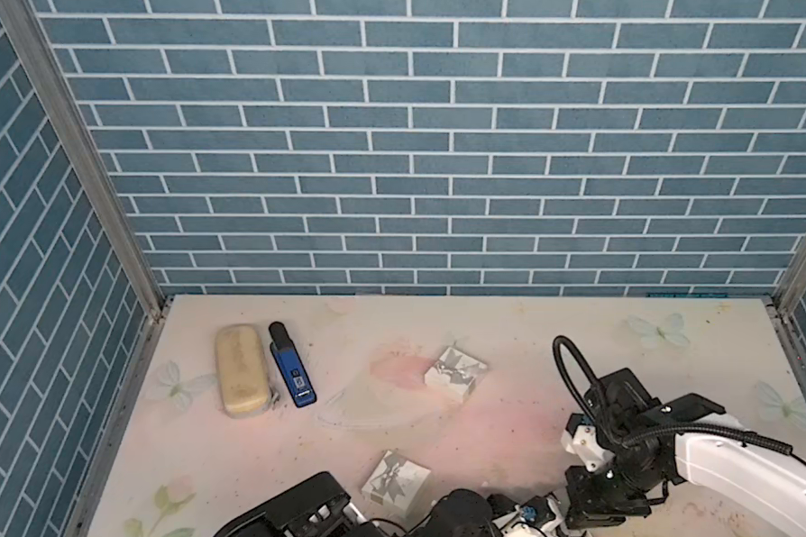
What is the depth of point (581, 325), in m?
1.23
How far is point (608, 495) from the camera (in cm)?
77.4
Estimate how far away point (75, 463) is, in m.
1.02
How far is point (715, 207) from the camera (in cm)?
111.6
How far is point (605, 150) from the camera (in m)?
1.03
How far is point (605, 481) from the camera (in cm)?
77.3
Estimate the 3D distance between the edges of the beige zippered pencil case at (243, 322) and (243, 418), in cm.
17.9
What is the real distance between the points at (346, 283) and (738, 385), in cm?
72.0
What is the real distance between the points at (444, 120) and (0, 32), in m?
0.59
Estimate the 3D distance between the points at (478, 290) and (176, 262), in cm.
55.9
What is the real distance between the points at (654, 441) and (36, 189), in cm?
88.1
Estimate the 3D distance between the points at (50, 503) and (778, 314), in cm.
127.9
